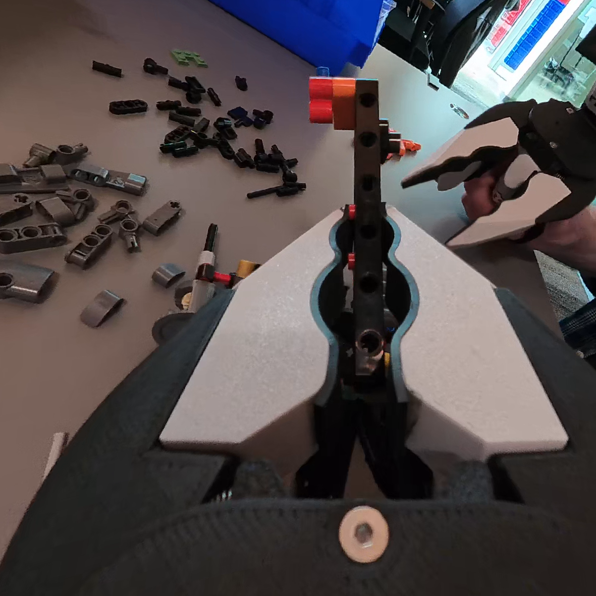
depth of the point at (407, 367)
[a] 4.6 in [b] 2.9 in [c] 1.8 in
[b]
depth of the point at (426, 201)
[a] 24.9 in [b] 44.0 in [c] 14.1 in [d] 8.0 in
[c]
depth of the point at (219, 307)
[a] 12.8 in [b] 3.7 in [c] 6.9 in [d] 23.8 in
[b]
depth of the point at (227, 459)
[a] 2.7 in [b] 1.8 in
[a]
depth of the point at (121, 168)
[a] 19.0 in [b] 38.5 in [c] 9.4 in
[c]
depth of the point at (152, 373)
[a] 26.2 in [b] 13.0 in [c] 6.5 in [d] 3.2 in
[d]
